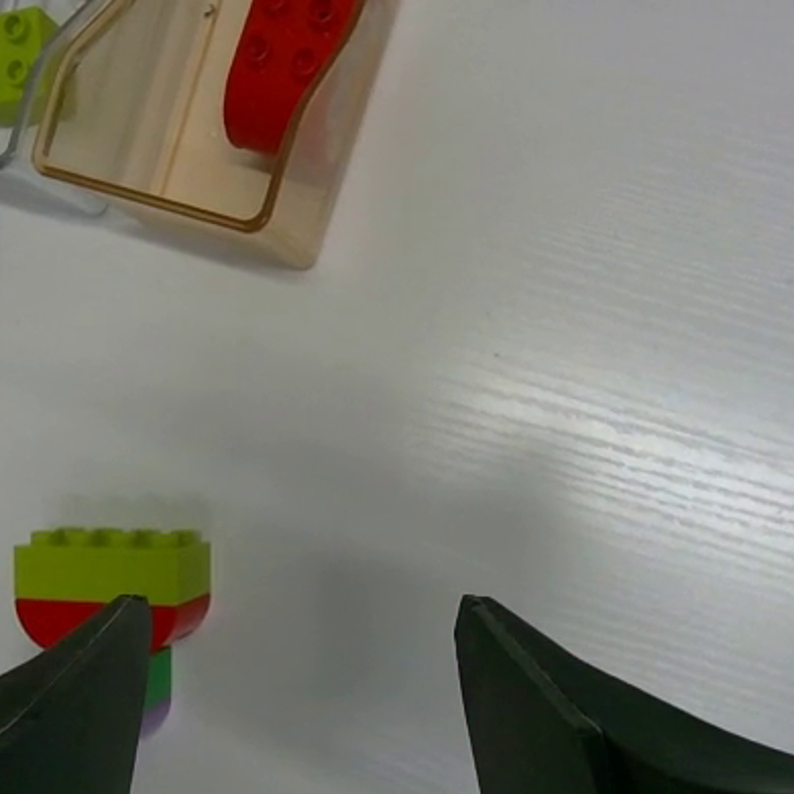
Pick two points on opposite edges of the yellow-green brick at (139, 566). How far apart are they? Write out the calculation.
Real size ≈ 6.9 cm
Edge pixels: (14, 564), (208, 568)
Apparent size = √((208 − 14)² + (568 − 564)²) = 194 px
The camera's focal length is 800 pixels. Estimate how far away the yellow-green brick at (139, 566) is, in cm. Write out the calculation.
Depth = focal length × real size / apparent size = 800 × 6.9 / 194 = 28.5 cm
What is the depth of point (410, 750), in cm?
28.4
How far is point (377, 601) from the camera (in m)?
0.285
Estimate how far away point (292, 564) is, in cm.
29.2
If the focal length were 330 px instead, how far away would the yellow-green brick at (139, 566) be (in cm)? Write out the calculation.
Depth = focal length × real size / apparent size = 330 × 6.9 / 194 = 11.7 cm
